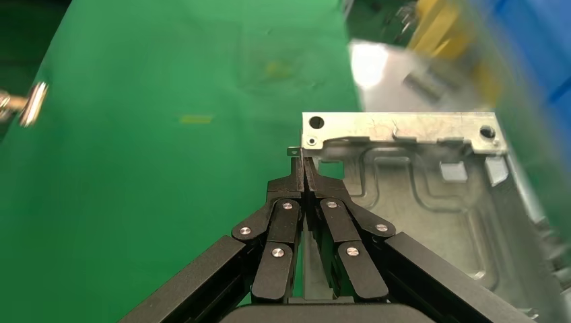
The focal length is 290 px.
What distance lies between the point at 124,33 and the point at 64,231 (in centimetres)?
32.0

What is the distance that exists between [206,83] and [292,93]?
0.139m

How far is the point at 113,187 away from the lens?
359 mm

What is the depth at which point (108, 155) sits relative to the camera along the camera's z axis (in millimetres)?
375

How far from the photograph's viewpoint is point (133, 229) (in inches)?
13.51

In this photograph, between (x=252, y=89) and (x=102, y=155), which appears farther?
(x=252, y=89)

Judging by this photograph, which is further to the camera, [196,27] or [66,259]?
[196,27]

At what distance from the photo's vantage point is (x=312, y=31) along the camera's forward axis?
1.865 feet

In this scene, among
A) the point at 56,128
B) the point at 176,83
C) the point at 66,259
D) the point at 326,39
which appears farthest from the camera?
the point at 326,39

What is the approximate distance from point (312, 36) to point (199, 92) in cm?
25.5

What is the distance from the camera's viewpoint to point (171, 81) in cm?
44.8

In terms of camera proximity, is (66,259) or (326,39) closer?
(66,259)

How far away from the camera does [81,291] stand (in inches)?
12.03

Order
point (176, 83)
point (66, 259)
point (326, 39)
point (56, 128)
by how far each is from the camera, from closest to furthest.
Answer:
point (66, 259) < point (56, 128) < point (176, 83) < point (326, 39)

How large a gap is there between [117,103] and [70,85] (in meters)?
0.070

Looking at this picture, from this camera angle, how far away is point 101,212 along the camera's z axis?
1.125 feet

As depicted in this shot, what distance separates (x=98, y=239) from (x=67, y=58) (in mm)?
281

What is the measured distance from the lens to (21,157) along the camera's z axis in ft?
1.159

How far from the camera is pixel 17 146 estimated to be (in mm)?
359

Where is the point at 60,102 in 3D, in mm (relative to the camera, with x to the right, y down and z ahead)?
(-306, -84, 393)

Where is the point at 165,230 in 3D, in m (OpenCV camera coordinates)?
(-0.145, 0.079, 0.351)

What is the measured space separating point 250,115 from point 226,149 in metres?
0.070

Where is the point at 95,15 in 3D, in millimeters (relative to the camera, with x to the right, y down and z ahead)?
(-311, -242, 472)
